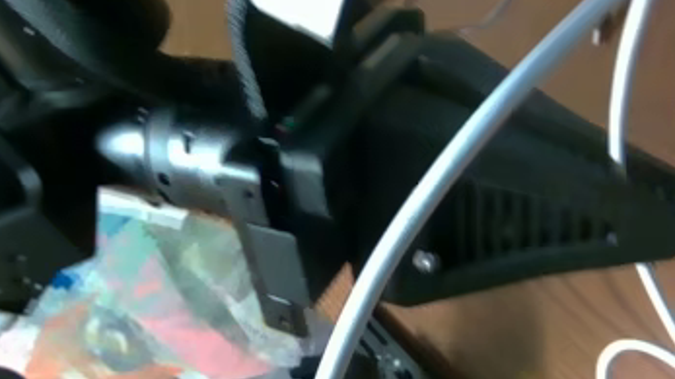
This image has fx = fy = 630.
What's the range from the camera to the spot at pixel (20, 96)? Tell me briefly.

Seen from the camera, the spot at pixel (20, 96) lies at a depth of 20.1 cm.

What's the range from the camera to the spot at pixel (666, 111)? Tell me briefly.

Seen from the camera, the spot at pixel (666, 111) lies at a depth of 47.6 cm.

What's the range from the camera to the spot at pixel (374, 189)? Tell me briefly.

Seen from the camera, the spot at pixel (374, 189) lies at a depth of 17.1 cm.

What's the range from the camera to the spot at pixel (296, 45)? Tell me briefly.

Seen from the camera, the spot at pixel (296, 45) lies at a depth of 16.9 cm.

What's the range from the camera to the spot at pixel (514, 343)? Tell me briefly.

Seen from the camera, the spot at pixel (514, 343) lies at a depth of 53.1 cm.

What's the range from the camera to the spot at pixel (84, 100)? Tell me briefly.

Seen from the camera, the spot at pixel (84, 100) lies at a depth of 20.6 cm.

